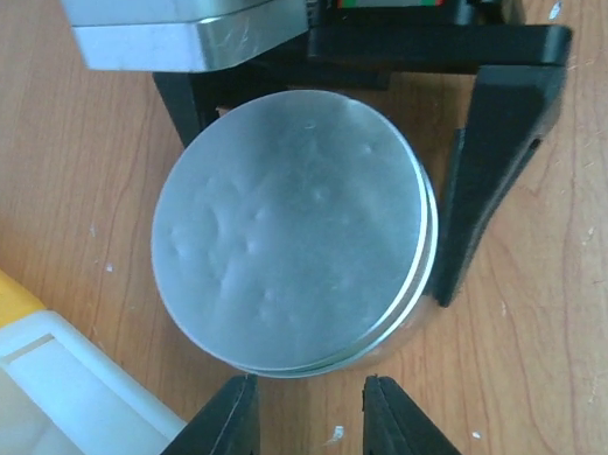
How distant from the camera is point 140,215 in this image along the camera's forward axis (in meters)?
0.231

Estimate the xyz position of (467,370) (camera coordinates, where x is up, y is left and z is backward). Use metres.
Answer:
(-0.052, -0.059, -0.162)

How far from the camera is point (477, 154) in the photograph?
0.411ft

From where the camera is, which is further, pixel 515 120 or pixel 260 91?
pixel 260 91

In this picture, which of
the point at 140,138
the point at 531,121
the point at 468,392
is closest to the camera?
the point at 531,121

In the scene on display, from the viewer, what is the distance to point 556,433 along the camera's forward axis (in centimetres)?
14.7

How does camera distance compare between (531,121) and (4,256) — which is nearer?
(531,121)

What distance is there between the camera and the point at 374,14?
0.128m

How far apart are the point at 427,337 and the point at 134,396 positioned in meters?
0.111

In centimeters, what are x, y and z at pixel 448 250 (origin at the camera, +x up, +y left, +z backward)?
(-0.7, -4.5, -14.2)

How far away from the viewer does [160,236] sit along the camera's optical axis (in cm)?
13.7

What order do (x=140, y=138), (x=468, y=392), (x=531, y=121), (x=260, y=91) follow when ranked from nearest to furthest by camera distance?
(x=531, y=121)
(x=468, y=392)
(x=260, y=91)
(x=140, y=138)

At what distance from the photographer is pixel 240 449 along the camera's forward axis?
7.9 cm

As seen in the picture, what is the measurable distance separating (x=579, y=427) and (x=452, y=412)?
0.132 ft

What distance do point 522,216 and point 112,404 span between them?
166 millimetres

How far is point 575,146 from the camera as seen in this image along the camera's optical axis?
171 millimetres

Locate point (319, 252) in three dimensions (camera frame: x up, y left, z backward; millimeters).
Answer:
(-7, -4, -119)

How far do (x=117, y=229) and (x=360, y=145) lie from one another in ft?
0.519

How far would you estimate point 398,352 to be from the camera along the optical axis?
0.563 ft

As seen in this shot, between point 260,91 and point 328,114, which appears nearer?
point 328,114

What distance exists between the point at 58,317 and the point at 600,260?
0.702 ft

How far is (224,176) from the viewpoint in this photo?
134 mm

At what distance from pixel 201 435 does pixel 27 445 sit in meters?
0.191
